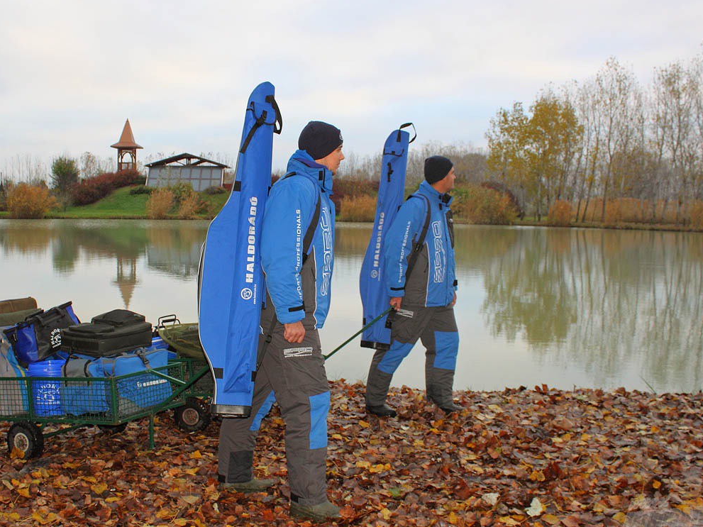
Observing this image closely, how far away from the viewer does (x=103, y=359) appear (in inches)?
173

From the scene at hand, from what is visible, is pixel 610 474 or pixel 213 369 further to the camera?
pixel 610 474

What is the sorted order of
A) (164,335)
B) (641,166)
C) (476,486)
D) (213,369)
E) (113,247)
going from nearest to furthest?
(213,369) < (476,486) < (164,335) < (113,247) < (641,166)

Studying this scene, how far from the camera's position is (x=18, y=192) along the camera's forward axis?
40.5m

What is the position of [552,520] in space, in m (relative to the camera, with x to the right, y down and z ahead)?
(1.15, 1.47, 3.63)

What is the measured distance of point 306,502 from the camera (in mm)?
3515

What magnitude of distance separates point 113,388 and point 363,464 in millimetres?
1804

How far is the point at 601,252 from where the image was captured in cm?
2503

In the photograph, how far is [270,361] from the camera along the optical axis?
11.8 feet

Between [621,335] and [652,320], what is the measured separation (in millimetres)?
1676

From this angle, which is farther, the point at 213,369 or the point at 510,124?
the point at 510,124

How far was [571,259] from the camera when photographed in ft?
74.0

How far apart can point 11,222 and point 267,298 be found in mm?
38644

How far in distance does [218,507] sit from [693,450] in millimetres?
3636

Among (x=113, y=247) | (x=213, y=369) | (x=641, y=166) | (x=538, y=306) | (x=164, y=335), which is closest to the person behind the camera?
(x=213, y=369)

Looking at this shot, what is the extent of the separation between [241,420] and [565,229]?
40.7 metres

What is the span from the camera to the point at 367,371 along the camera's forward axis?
812cm

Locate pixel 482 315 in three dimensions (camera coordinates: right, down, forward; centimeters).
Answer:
(248, 98, 1196)

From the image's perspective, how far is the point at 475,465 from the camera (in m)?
4.55

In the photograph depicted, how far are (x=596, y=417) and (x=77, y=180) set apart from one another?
55309 mm

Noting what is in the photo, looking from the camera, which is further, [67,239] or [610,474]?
[67,239]

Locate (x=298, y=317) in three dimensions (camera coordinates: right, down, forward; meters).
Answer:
(-0.29, 0.29, 3.41)

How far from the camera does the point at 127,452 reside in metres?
4.53
